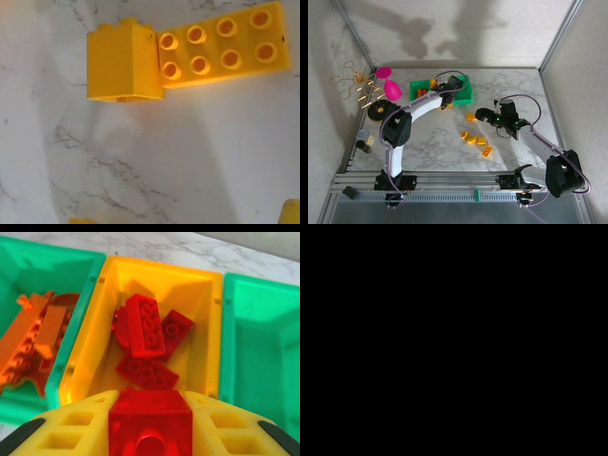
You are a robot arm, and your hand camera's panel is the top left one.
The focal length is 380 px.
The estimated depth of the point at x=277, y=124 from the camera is 0.19 m.
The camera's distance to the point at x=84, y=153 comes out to 0.25 m.
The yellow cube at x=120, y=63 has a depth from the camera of 0.20 m.
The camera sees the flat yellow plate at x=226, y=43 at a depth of 0.19 m.
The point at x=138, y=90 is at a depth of 0.20 m.
